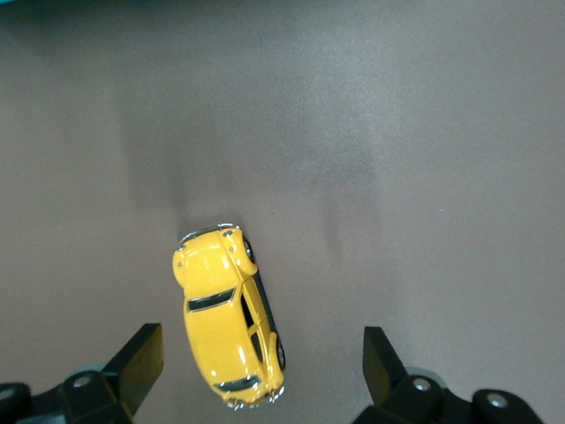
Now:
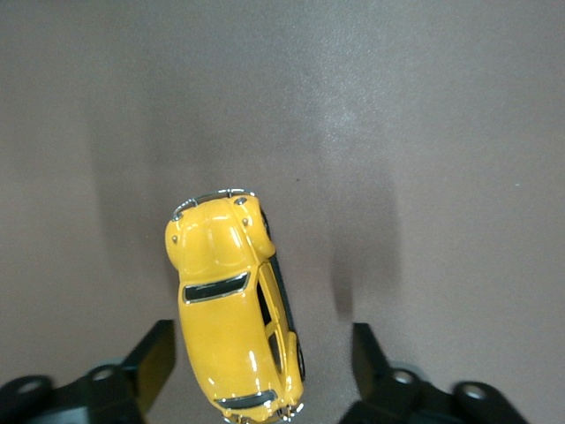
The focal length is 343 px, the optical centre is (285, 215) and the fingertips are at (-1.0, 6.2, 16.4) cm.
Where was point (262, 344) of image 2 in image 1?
[246, 342]
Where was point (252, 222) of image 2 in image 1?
[236, 249]
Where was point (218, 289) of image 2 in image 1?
[213, 301]
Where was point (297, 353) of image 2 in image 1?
[276, 348]
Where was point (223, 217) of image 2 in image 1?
[215, 246]
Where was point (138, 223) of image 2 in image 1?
[152, 252]
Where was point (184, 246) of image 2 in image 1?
[187, 269]
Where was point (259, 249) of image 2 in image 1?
[242, 269]
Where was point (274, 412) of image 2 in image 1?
[262, 395]
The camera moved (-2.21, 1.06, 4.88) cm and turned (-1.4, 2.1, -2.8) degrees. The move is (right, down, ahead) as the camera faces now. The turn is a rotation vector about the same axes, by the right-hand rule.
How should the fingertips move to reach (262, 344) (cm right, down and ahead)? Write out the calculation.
Match in image 1: (246, 342)
Lens distortion: small
With the camera's turn undone = (246, 342) rotated by (1.4, -2.1, 2.8) degrees = (228, 331)
Disparity in x = 228 - 262 = -34 px
Pixels from centre = 228 - 285 = -57 px
Depth = (focal length · move right - pixels from centre · move ahead) / disparity = (343 · (-2.21) - (-57) · 4.88) / (-34) = (-758.03 - (-278.16)) / (-34) = -479.87 / (-34) = 14.1 cm
Right of the camera = (x - centre x) · depth / focal length = (262 - 285) · 14.1 / 343 = -0.9 cm
Down from the camera = (y - centre y) · depth / focal length = (344 - 215) · 14.1 / 343 = 5.3 cm
From the fingertips = (right, down, depth) - fingertips = (-0.9, 5.3, 14.1) - (-1.0, 6.2, 16.4) = (0.1, -0.9, -2.3) cm
Between the fingers? maybe
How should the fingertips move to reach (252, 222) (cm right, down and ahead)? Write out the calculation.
Match in image 1: (236, 249)
Lens distortion: small
With the camera's turn undone = (236, 249) rotated by (1.4, -2.1, 2.8) degrees = (222, 238)
Disparity in x = 222 - 252 = -30 px
Pixels from centre = 222 - 285 = -63 px
Depth = (focal length · move right - pixels from centre · move ahead) / disparity = (343 · (-2.21) - (-63) · 4.88) / (-30) = (-758.03 - (-307.44)) / (-30) = -450.59 / (-30) = 15.0 cm
Right of the camera = (x - centre x) · depth / focal length = (252 - 285) · 15.0 / 343 = -1.4 cm
Down from the camera = (y - centre y) · depth / focal length = (222 - 215) · 15.0 / 343 = 0.3 cm
From the fingertips = (right, down, depth) - fingertips = (-1.4, 0.3, 15.0) - (-1.0, 6.2, 16.4) = (-0.4, -5.9, -1.4) cm
Between the fingers? no
